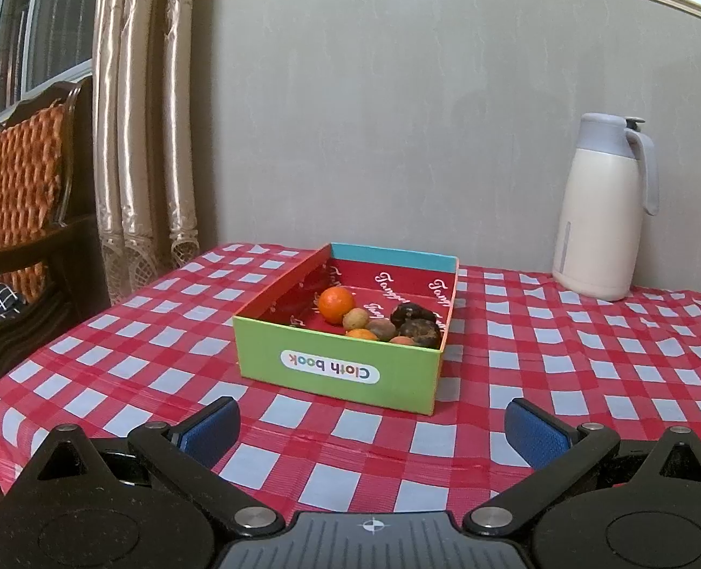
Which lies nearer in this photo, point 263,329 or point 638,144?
point 263,329

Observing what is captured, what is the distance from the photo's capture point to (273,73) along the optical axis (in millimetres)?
677

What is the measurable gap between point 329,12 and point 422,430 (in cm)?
69.2

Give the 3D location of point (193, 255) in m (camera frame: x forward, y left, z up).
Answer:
(0.775, 0.318, 0.060)

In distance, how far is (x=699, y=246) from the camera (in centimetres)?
53.8

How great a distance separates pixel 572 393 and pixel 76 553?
1.193 ft

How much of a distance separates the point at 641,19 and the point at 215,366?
0.83 meters

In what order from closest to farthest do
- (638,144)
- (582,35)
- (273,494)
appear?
1. (273,494)
2. (638,144)
3. (582,35)

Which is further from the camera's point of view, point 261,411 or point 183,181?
point 183,181

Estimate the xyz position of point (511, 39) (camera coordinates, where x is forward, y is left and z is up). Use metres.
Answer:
(0.544, -0.260, 0.414)

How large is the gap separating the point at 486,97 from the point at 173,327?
22.69 inches

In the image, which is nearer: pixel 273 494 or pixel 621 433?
pixel 273 494

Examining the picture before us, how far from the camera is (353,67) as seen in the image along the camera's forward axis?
2.088 feet

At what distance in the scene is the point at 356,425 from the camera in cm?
28.3

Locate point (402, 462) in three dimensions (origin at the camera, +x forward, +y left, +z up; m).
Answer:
(0.247, -0.033, -0.117)

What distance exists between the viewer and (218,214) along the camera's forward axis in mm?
804

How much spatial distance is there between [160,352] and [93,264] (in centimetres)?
55.0

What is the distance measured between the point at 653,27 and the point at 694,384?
606mm

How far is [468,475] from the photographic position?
9.17 inches

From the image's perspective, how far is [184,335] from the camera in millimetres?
405

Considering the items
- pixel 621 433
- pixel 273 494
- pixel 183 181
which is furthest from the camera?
pixel 183 181

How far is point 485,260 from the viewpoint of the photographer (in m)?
0.68

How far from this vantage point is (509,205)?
0.64 meters
